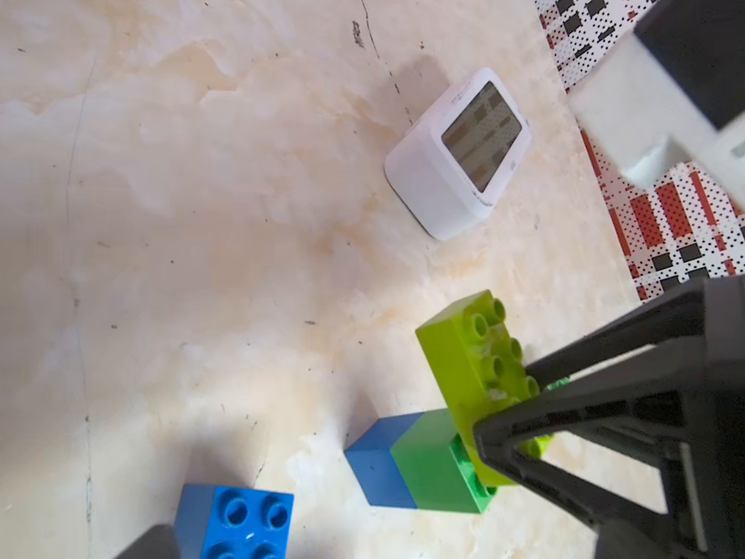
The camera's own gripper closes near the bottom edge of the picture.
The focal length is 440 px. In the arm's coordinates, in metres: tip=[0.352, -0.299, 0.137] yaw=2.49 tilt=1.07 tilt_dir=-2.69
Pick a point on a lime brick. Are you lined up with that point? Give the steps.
Lime brick: at (464, 359)
Where the gripper would land if lowered vertically: (231, 537)
Offset right in the image ≈ 0.052 m
Offset up in the image ≈ 0.054 m
Image right, in the arm's axes = (cos(yaw), sin(yaw)) = (cos(2.49), sin(2.49)) = (-0.795, 0.606)
Image up, in the arm's axes = (-sin(yaw), cos(yaw)) = (-0.606, -0.795)
Move = offset right × image right + offset up × image up = 0.052 × (-0.795, 0.606) + 0.054 × (-0.606, -0.795) = (-0.074, -0.011) m
Goal = tip + move = (0.352, -0.299) + (-0.074, -0.011) = (0.278, -0.310) m
Distance to move = √((-0.074)² + (-0.011)²) = 0.075 m
Lined up (within 0.02 m)? 0.075 ≥ 0.02, so no
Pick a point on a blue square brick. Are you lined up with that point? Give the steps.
Blue square brick: at (237, 537)
Where the gripper would land if lowered vertically: (231, 537)
Offset right in the image ≈ 0.003 m
Offset up in the image ≈ 0.000 m
Image right, in the arm's axes = (cos(yaw), sin(yaw)) = (cos(2.49), sin(2.49)) = (-0.795, 0.606)
Image up, in the arm's axes = (-sin(yaw), cos(yaw)) = (-0.606, -0.795)
Move = offset right × image right + offset up × image up = 0.003 × (-0.795, 0.606) + 0.000 × (-0.606, -0.795) = (-0.002, 0.002) m
Goal = tip + move = (0.352, -0.299) + (-0.002, 0.002) = (0.350, -0.297) m
Distance to move = √((-0.002)² + 0.002²) = 0.003 m
Lined up (within 0.02 m)? 0.003 < 0.02, so yes
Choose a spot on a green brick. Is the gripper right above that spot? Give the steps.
Green brick: at (435, 471)
Where the gripper would land if lowered vertically: (231, 537)
Offset right in the image ≈ 0.079 m
Offset up in the image ≈ 0.023 m
Image right, in the arm's axes = (cos(yaw), sin(yaw)) = (cos(2.49), sin(2.49)) = (-0.795, 0.606)
Image up, in the arm's axes = (-sin(yaw), cos(yaw)) = (-0.606, -0.795)
Move = offset right × image right + offset up × image up = 0.079 × (-0.795, 0.606) + 0.023 × (-0.606, -0.795) = (-0.077, 0.030) m
Goal = tip + move = (0.352, -0.299) + (-0.077, 0.030) = (0.275, -0.269) m
Distance to move = √((-0.077)² + 0.030²) = 0.083 m
Lined up (within 0.02 m)? 0.083 ≥ 0.02, so no
